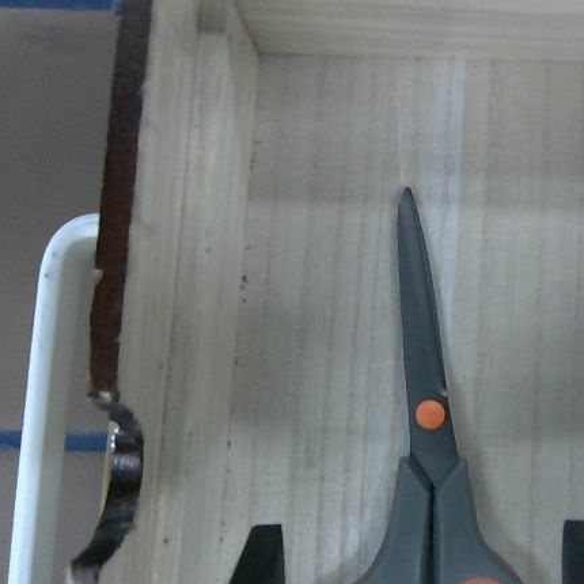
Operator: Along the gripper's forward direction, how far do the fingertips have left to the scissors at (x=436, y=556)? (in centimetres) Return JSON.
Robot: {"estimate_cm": 4.1}
